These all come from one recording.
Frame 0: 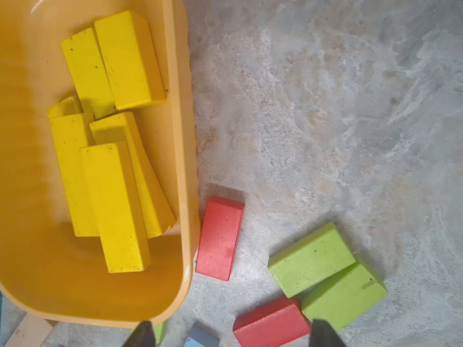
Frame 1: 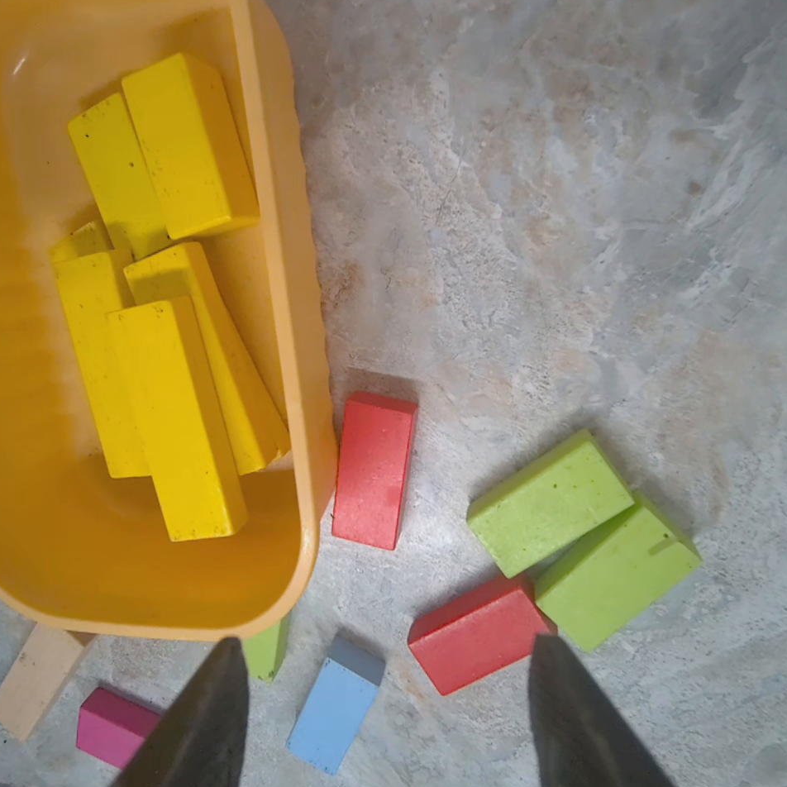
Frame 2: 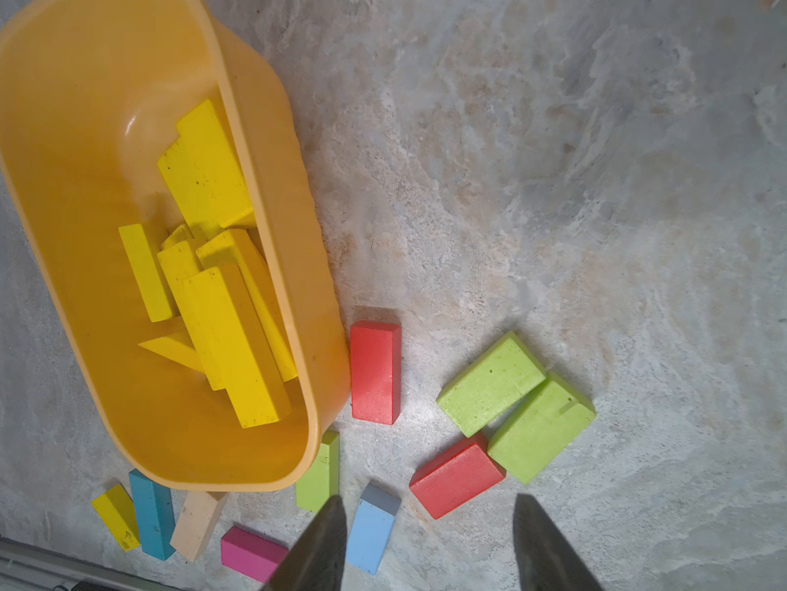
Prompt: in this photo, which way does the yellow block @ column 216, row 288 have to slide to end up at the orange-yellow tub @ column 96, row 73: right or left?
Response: Left

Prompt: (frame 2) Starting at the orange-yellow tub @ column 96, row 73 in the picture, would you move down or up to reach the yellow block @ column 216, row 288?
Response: Down

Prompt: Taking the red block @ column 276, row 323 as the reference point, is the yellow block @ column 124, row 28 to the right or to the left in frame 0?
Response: Left

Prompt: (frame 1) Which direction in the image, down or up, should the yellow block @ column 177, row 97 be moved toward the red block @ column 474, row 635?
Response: Down

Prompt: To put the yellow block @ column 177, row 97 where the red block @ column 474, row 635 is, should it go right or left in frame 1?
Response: Right

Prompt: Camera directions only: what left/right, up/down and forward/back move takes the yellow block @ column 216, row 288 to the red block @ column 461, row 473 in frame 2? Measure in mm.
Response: Right by 141 mm; down by 108 mm; forward by 24 mm

